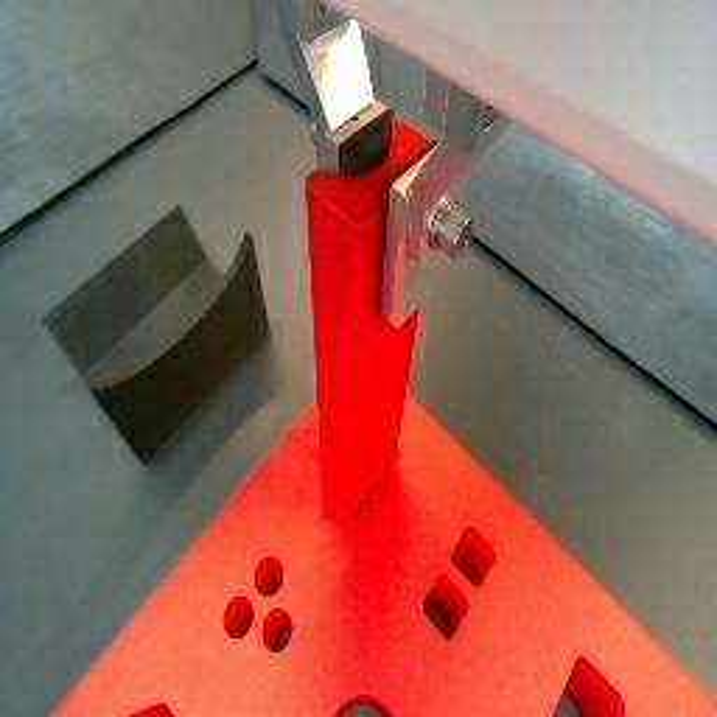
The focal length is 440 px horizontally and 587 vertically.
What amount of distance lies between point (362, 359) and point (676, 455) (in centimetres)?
26.5

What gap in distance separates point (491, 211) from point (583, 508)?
0.629ft

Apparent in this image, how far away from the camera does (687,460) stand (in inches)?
11.73

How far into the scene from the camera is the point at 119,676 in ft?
0.661

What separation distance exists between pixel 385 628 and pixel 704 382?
0.265 m

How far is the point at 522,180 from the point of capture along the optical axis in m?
0.358

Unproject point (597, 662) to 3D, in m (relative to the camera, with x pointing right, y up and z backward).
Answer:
(0.116, -0.106, -0.203)

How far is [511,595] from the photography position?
216 mm

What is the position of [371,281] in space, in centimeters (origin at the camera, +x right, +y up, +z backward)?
(0.7, 1.9, -14.0)

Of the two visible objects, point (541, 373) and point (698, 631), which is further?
point (541, 373)

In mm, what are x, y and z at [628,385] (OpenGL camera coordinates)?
(207, -13, -323)

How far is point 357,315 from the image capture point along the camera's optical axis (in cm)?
14.5

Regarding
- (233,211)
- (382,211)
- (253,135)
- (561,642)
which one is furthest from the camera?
(253,135)

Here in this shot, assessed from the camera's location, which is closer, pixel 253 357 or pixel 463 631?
pixel 463 631

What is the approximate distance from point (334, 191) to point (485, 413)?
220 mm

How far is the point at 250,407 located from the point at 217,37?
12.86 inches

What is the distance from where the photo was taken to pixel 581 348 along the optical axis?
336 mm

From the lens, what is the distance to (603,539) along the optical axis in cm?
27.6

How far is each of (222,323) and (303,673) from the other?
17.3 centimetres

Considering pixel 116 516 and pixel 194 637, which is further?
pixel 116 516

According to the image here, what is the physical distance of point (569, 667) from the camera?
7.97 inches

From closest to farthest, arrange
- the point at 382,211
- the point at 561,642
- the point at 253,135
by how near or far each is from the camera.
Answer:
the point at 382,211 → the point at 561,642 → the point at 253,135

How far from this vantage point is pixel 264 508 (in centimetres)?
23.5
